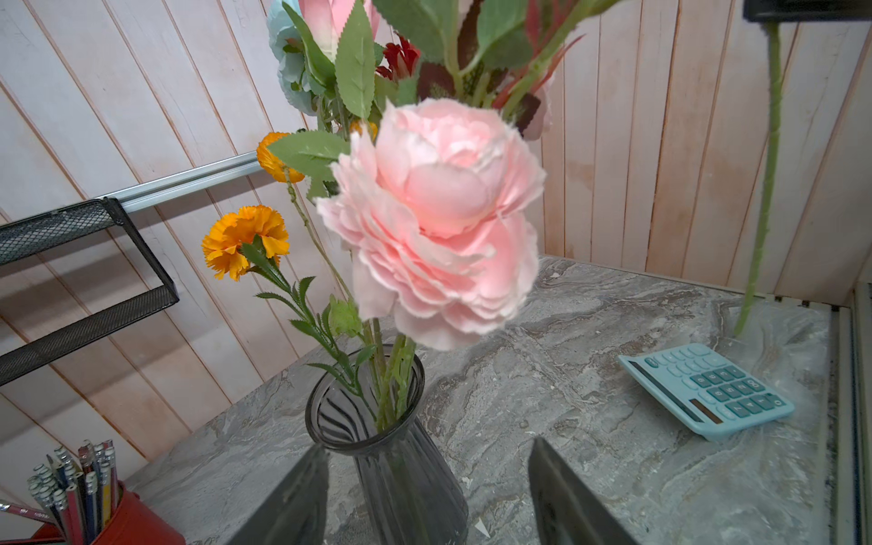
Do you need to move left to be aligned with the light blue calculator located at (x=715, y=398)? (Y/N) N
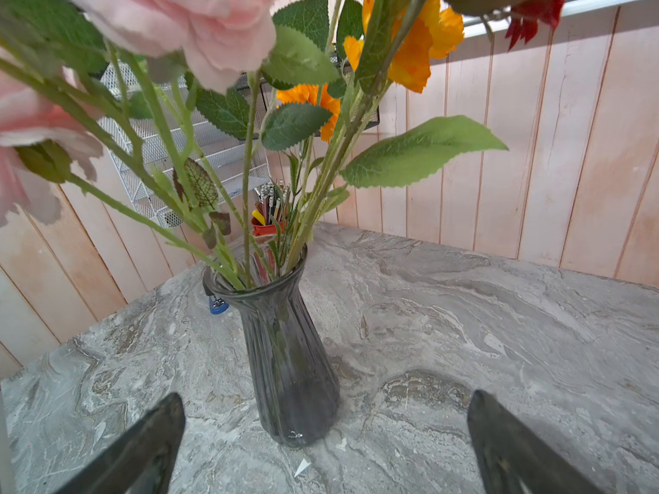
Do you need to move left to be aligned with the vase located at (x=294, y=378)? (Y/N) Y
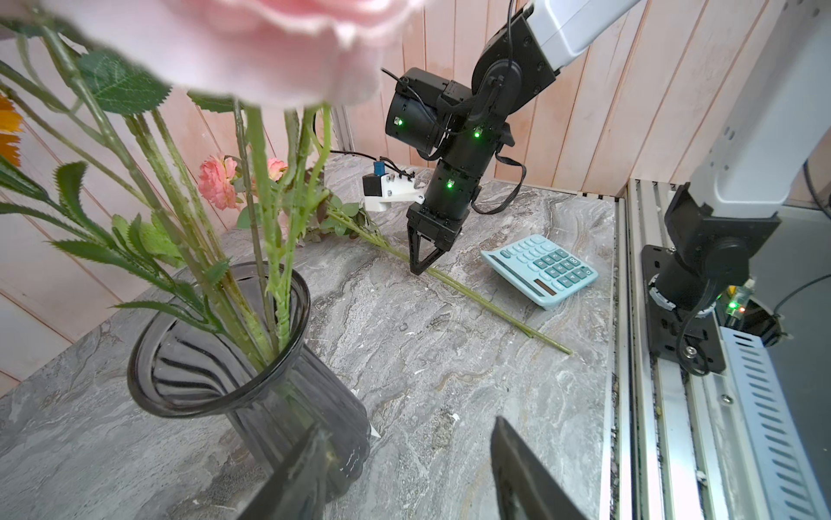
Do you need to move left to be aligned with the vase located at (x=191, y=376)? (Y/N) Y
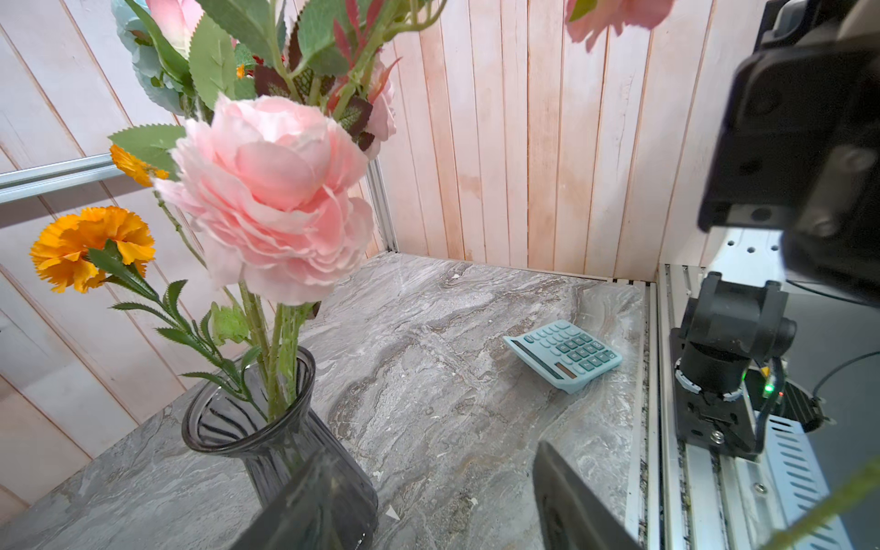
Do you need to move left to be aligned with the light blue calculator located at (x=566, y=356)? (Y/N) N
